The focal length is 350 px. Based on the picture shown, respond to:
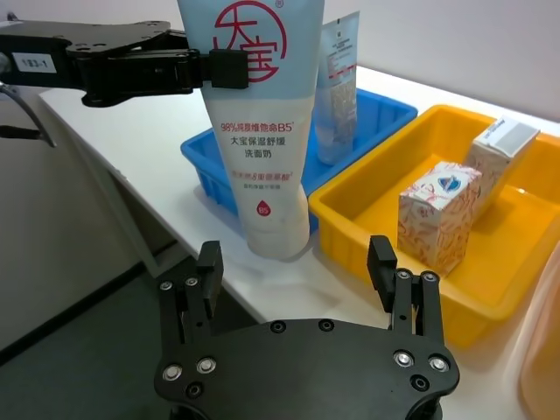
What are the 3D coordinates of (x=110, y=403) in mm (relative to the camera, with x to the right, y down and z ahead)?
(-427, 489, 850)

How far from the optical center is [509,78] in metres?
0.48

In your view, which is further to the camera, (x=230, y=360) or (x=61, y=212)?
(x=61, y=212)

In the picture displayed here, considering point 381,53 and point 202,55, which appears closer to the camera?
point 202,55

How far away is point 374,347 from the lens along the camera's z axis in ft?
0.37

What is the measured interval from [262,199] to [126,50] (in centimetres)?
11.1

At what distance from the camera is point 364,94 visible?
1.448 ft

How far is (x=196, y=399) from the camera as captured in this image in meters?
0.10

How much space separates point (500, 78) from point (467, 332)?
16.19 inches

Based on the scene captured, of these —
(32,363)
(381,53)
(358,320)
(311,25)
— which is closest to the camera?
(311,25)

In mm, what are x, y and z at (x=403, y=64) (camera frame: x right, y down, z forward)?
(212, -251, 593)

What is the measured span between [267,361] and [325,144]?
34.0cm

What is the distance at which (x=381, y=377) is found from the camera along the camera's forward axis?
104 millimetres

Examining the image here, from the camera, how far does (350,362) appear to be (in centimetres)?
10.8

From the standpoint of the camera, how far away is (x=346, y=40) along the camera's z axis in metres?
0.36

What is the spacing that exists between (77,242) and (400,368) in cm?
99.4

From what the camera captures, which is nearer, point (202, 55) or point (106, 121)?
point (202, 55)

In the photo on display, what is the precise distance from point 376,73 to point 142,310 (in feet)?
2.94

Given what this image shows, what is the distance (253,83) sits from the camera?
0.17 metres

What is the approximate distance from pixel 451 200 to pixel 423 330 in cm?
14.8

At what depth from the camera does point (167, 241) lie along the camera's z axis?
1099 millimetres

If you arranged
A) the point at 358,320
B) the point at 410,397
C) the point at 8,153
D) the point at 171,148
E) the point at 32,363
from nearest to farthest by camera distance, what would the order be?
the point at 410,397 → the point at 358,320 → the point at 171,148 → the point at 8,153 → the point at 32,363

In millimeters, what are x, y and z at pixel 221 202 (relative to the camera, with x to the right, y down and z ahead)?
(-73, -7, 419)
